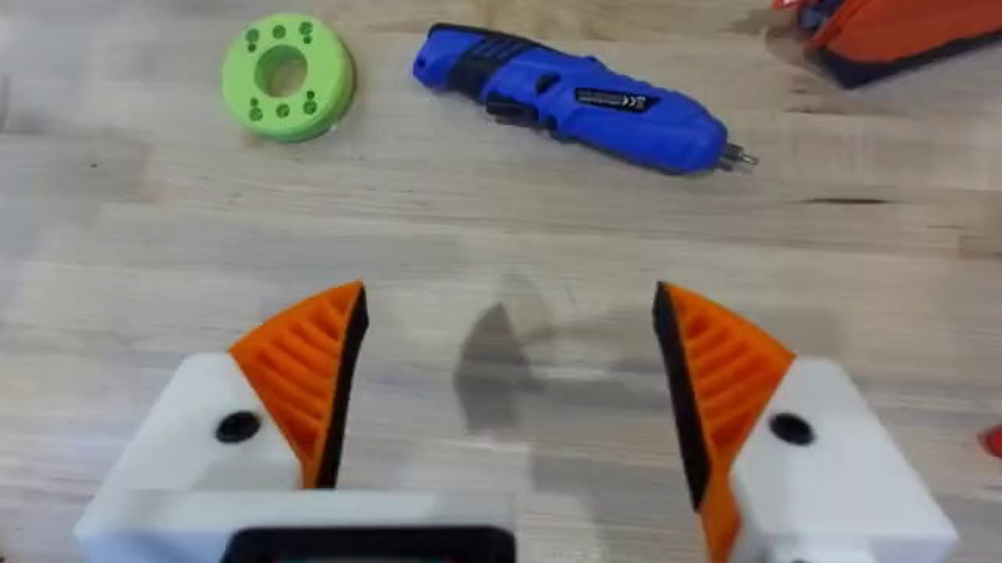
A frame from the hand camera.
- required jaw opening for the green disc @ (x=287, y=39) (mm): 87
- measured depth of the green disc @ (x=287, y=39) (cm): 39.2
